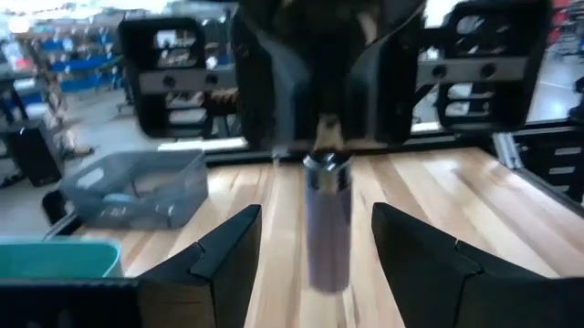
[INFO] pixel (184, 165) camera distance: 554 millimetres
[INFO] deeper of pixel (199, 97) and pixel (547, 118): Pixel (547, 118)
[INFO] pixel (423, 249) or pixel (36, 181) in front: Pixel (423, 249)
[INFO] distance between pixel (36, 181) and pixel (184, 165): 3283 millimetres
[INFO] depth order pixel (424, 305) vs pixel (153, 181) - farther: Pixel (153, 181)
